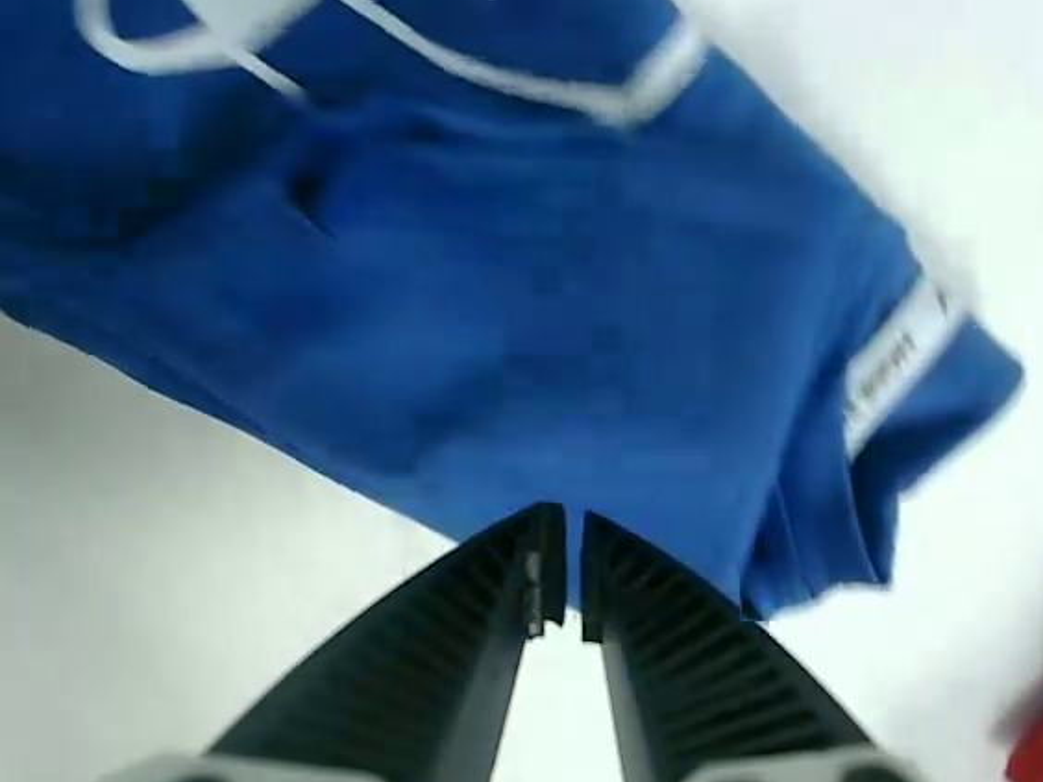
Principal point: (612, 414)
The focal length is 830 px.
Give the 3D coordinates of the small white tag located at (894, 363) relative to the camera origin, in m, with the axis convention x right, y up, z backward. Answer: (0.051, 0.009, -0.152)
